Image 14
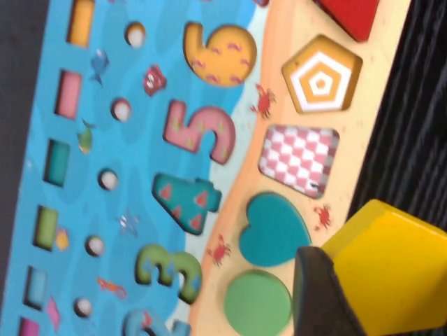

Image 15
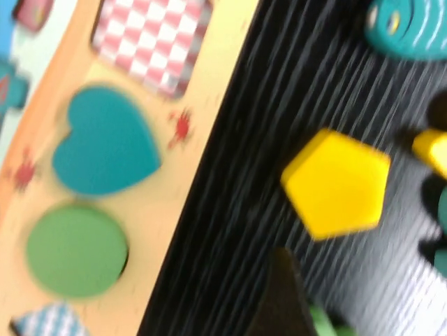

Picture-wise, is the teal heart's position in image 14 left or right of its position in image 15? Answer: right
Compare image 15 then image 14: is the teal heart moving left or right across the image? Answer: right
